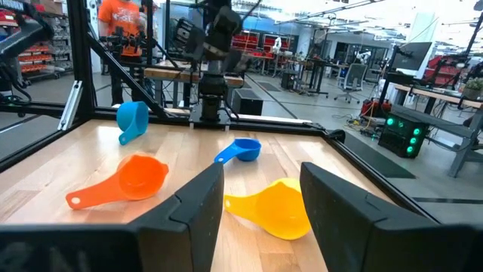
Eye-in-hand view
- how far up or down should you move the gripper, in its own frame, to line up on the yellow cup at 272,208, in cm? Answer in JSON. Use signs: + is up.
- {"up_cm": -16.3}
- Determine if the end effector, advanced 13 centimeters along its pointing direction, would still be short of the handle at 103,193. Answer in JSON.
- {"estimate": true}
- What is the remaining forward travel for the fingers to reach the yellow cup at 272,208, in cm? Answer in JSON.
- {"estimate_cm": 19.5}
- Is the orange measuring cup at 134,183 less than 20 centimeters away from the gripper tips or not? Answer in JSON.
- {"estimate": false}
- The handle at 103,193: lateral and vertical shift needed to align the TCP, in cm? Answer in JSON. Positive means left and up.
- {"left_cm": 21.5, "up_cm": -15.1}
- Would you need to slide right to line up with the yellow cup at 272,208? Answer in JSON.
- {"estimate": true}
